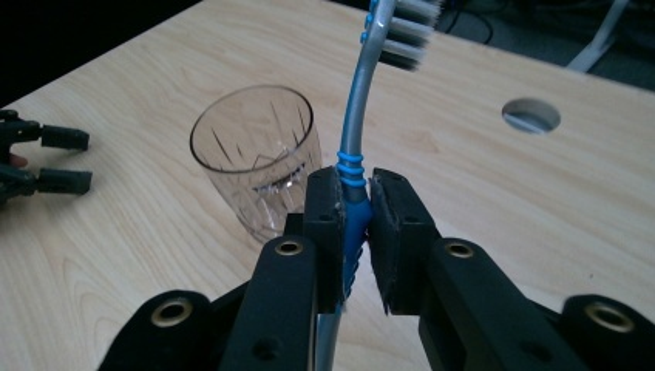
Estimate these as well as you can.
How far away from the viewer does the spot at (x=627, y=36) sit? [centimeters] 141.7 centimeters.
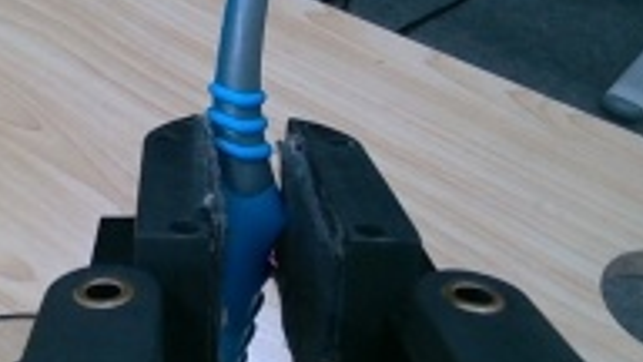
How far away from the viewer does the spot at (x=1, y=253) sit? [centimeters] 30.1 centimeters.
